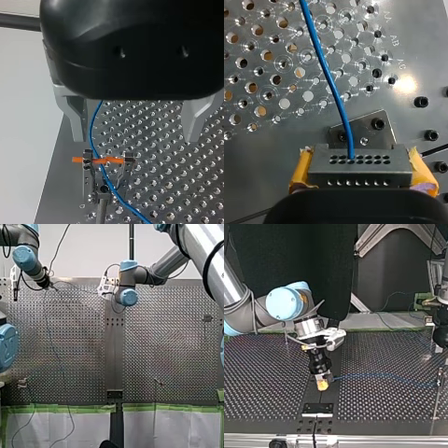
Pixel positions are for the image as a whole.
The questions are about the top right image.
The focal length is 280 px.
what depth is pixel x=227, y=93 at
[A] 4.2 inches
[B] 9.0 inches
[B]
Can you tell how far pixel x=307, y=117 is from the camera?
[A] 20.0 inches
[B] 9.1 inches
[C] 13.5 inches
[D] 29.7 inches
[B]
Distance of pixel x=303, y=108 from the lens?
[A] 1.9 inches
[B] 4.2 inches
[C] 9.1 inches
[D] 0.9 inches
[C]
